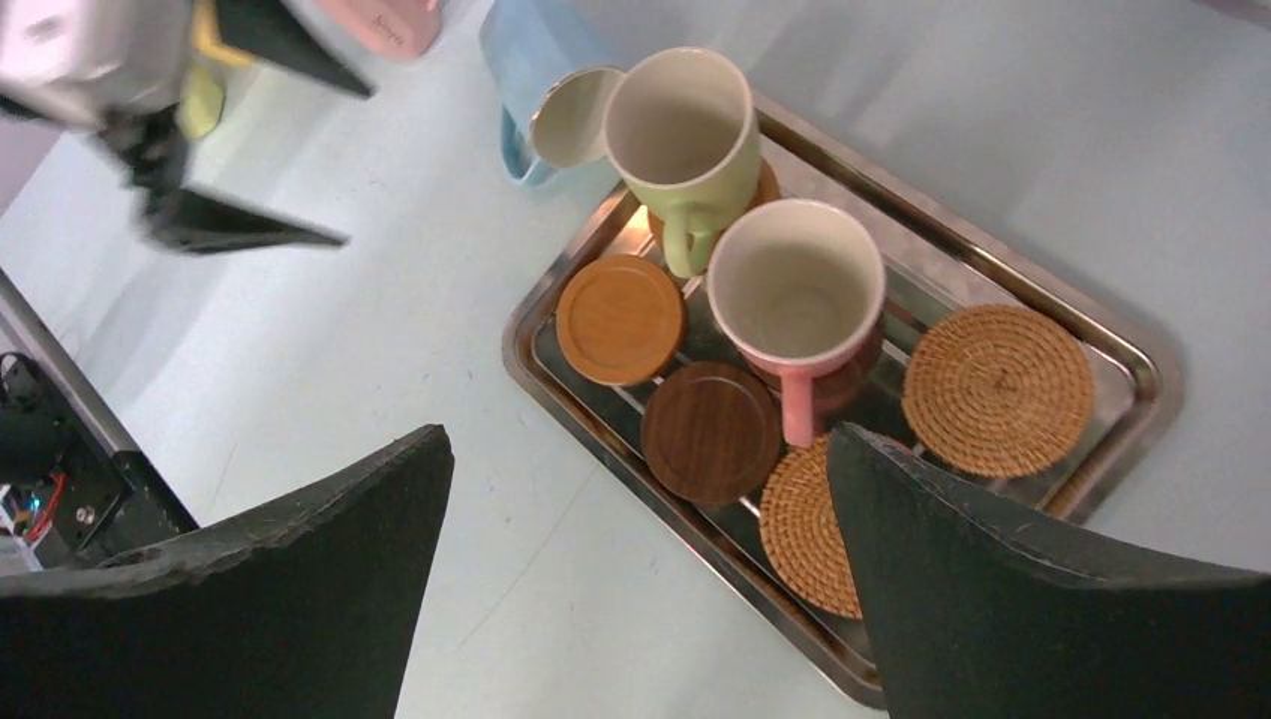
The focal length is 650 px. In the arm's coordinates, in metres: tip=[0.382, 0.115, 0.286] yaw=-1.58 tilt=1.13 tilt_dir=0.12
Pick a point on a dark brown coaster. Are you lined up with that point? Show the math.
Dark brown coaster: pixel (712, 415)
Spot straight below the gripper: (754, 483)
Gap right in the image: about -0.024 m
Gap up in the image: about 0.043 m
Image right, in the arm's axes = (cos(yaw), sin(yaw)) = (cos(-1.58), sin(-1.58)) = (-0.009, -1.000)
Image up, in the arm's axes = (-sin(yaw), cos(yaw)) = (1.000, -0.009)
Move = gap right * image right + gap up * image up = -0.024 * (-0.009, -1.000) + 0.043 * (1.000, -0.009) = (0.043, 0.024) m
Goal = tip + move = (0.382, 0.115) + (0.043, 0.024) = (0.425, 0.139) m
Distance to move = sqrt(0.043^2 + 0.024^2) = 0.049 m
Lined up (within 0.02 m)? 0.049 >= 0.02, so no
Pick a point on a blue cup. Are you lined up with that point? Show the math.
Blue cup: pixel (540, 44)
Spot straight below the gripper: (754, 483)
Gap right in the image: about -0.117 m
Gap up in the image: about 0.274 m
Image right, in the arm's axes = (cos(yaw), sin(yaw)) = (cos(-1.58), sin(-1.58)) = (-0.009, -1.000)
Image up, in the arm's axes = (-sin(yaw), cos(yaw)) = (1.000, -0.009)
Move = gap right * image right + gap up * image up = -0.117 * (-0.009, -1.000) + 0.274 * (1.000, -0.009) = (0.275, 0.115) m
Goal = tip + move = (0.382, 0.115) + (0.275, 0.115) = (0.657, 0.230) m
Distance to move = sqrt(0.275^2 + 0.115^2) = 0.298 m
Lined up (within 0.02 m)? 0.298 >= 0.02, so no
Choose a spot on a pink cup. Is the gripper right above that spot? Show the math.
Pink cup: pixel (796, 276)
Spot straight below the gripper: (754, 483)
Gap right in the image: about 0.033 m
Gap up in the image: about 0.119 m
Image right, in the arm's axes = (cos(yaw), sin(yaw)) = (cos(-1.58), sin(-1.58)) = (-0.009, -1.000)
Image up, in the arm's axes = (-sin(yaw), cos(yaw)) = (1.000, -0.009)
Move = gap right * image right + gap up * image up = 0.033 * (-0.009, -1.000) + 0.119 * (1.000, -0.009) = (0.119, -0.034) m
Goal = tip + move = (0.382, 0.115) + (0.119, -0.034) = (0.501, 0.081) m
Distance to move = sqrt(0.119^2 + (-0.034)^2) = 0.124 m
Lined up (within 0.02 m)? 0.124 >= 0.02, so no
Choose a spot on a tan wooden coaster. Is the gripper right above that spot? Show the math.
Tan wooden coaster: pixel (998, 385)
Spot straight below the gripper: (754, 483)
Gap right in the image: about 0.142 m
Gap up in the image: about 0.053 m
Image right, in the arm's axes = (cos(yaw), sin(yaw)) = (cos(-1.58), sin(-1.58)) = (-0.009, -1.000)
Image up, in the arm's axes = (-sin(yaw), cos(yaw)) = (1.000, -0.009)
Move = gap right * image right + gap up * image up = 0.142 * (-0.009, -1.000) + 0.053 * (1.000, -0.009) = (0.052, -0.142) m
Goal = tip + move = (0.382, 0.115) + (0.052, -0.142) = (0.434, -0.027) m
Distance to move = sqrt(0.052^2 + (-0.142)^2) = 0.151 m
Lined up (within 0.02 m)? 0.151 >= 0.02, so no
